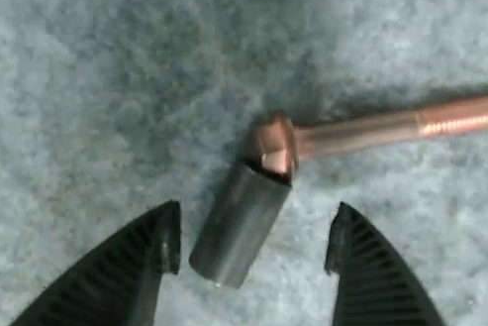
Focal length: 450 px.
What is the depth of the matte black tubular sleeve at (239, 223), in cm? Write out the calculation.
Actual size ≈ 3.4 cm
Edge pixels: (211, 280), (264, 173)
Size in pixels = √((264 − 211)² + (280 − 173)²) = 119 px
Distance from the camera = focal length × actual size ÷ size in pixels = 450 × 3.4 ÷ 119 = 12.9 cm
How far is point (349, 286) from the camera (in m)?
0.095
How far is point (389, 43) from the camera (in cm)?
12.8
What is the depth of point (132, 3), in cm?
12.6
